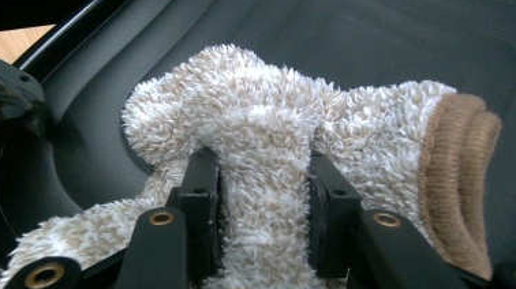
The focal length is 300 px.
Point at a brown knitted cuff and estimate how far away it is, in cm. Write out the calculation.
Pixel: (462, 132)
Endpoints: (419, 182), (484, 186)
Apparent size = sqrt((484 - 419)^2 + (186 - 182)^2) = 65 px
Real size ≈ 2.2 cm
Depth = focal length * real size / apparent size = 300 * 2.2 / 65 = 10.2 cm
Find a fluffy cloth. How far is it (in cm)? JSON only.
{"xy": [231, 104], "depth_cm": 10.8}
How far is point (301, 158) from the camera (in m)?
0.10
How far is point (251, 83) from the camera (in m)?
0.11
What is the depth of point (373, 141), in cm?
11.3
